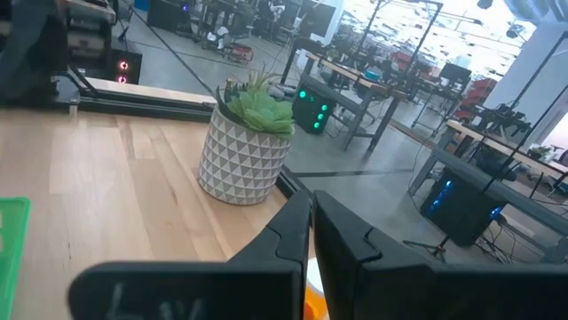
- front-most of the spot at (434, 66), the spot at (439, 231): the spot at (439, 231)
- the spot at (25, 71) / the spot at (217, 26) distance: 15.8 ft
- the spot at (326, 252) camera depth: 0.3 ft
